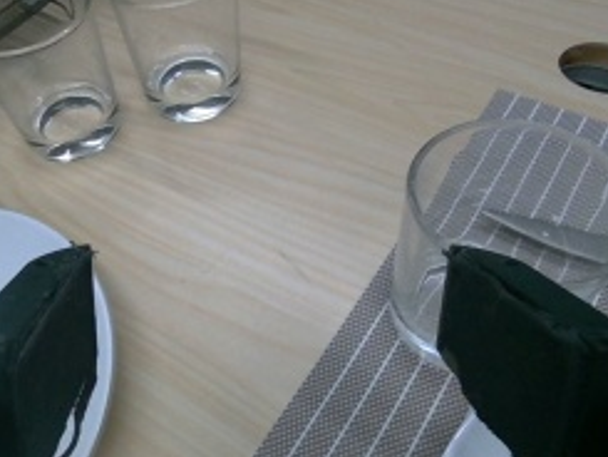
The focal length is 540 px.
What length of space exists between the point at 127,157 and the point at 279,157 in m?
0.09

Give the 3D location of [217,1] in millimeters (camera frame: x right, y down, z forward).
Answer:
(-46, -120, 282)

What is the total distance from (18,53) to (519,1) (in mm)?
341

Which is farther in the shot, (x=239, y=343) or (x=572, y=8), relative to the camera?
(x=572, y=8)

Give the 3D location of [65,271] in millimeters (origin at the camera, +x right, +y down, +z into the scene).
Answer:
(-33, 6, 71)

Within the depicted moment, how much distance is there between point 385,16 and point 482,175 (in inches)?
8.70

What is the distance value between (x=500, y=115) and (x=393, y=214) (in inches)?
3.95

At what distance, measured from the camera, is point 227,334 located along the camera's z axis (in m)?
0.25

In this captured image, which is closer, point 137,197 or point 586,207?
point 586,207

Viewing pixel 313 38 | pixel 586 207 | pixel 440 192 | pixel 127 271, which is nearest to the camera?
pixel 586 207

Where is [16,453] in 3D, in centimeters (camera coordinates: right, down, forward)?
(-3.6, 2.8, 6.1)

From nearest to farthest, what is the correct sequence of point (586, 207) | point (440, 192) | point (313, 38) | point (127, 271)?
point (586, 207)
point (440, 192)
point (127, 271)
point (313, 38)

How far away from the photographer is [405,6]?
41.2cm

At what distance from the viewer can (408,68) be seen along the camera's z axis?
369 millimetres

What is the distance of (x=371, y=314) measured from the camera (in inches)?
10.25

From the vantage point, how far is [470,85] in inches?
14.09

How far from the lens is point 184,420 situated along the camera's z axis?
22.7 centimetres

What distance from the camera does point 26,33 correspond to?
1.006 ft

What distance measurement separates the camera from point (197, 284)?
10.55 inches

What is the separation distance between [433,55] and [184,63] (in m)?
0.17

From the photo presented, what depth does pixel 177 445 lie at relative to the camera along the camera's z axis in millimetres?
221

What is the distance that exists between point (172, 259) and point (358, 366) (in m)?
0.11

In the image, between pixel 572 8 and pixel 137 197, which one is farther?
pixel 572 8
